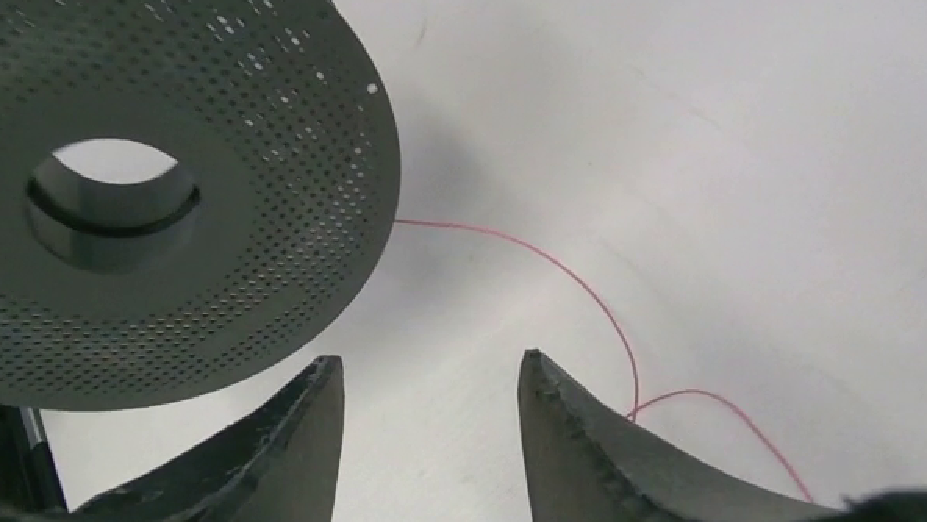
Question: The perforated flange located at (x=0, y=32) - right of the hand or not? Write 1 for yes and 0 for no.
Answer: 0

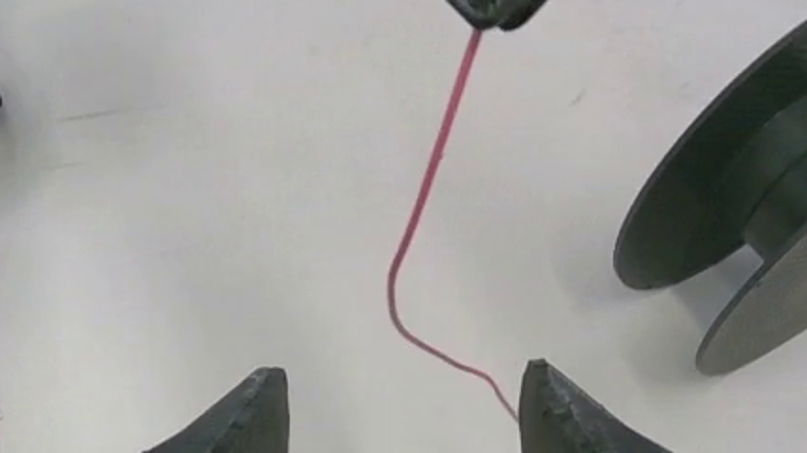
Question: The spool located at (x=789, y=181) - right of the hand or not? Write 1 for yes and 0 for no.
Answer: 1

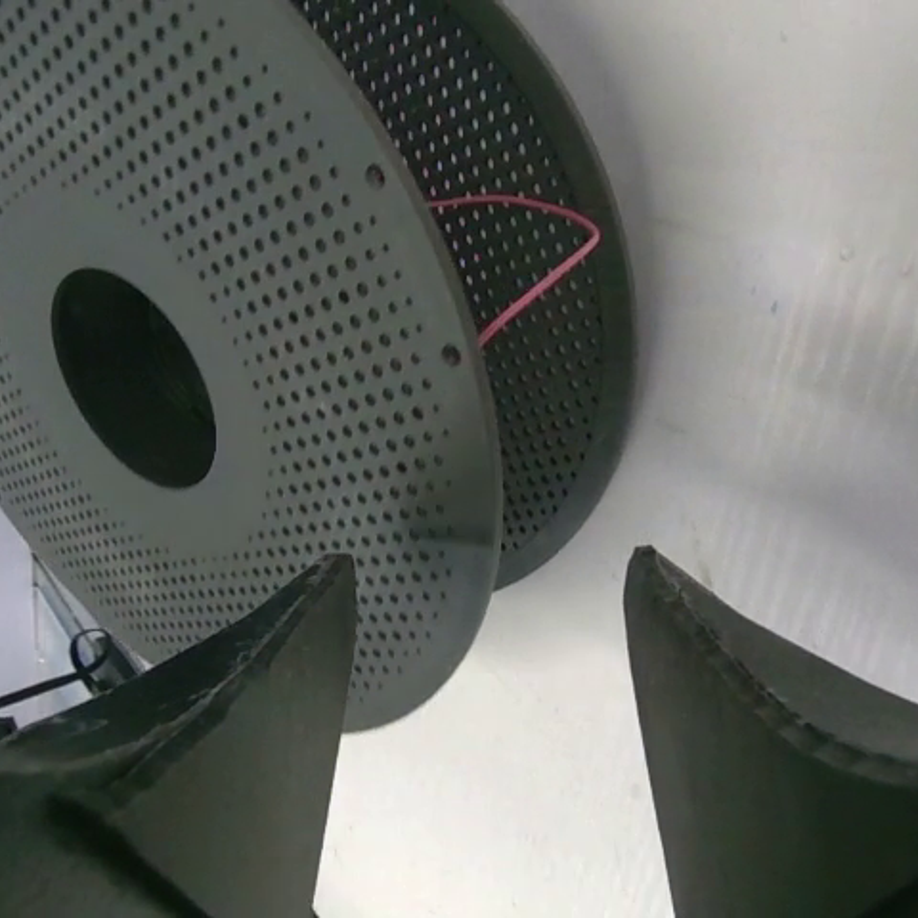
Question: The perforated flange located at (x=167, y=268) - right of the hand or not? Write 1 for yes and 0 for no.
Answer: 0

